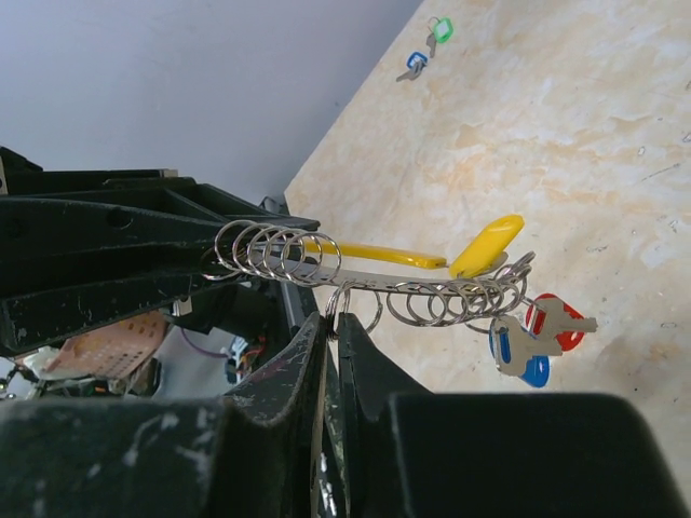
further back: point (290,160) or the yellow tag near (486,246): Point (290,160).
line length the yellow tag near (486,246) to point (290,160): 62.2 cm.
depth to point (308,146): 75.8 cm.
point (351,43) → point (308,146) length: 18.2 cm.
distance point (242,313) to point (552,65): 41.3 cm.
